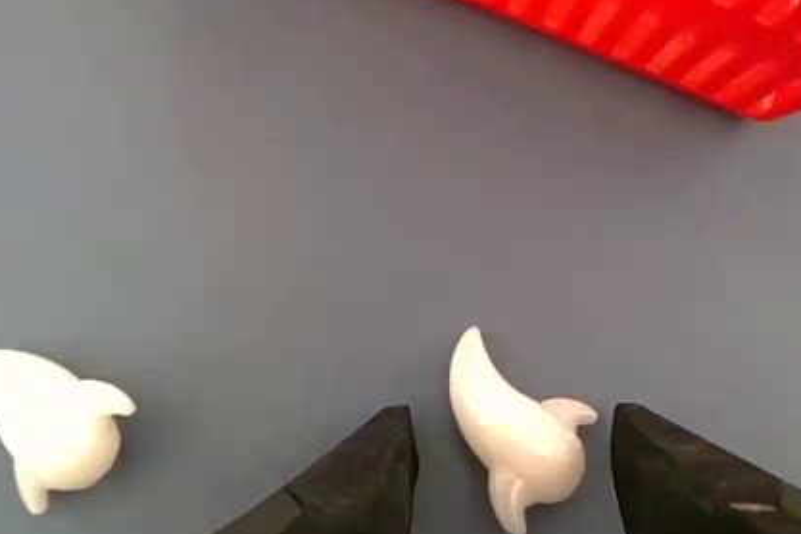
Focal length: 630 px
If you guide a person sharing the camera's view toward the white curved trinket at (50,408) by clock directions, with 12 straight ahead, is it closer to 3 o'clock or 9 o'clock?
Answer: 9 o'clock
To come at the white curved trinket from its side facing the gripper, should you approach it from its left or right, in the camera's view?
Answer: Right
Would turning the camera left reduce the error in centring the red basket at (767,52)?
Answer: No
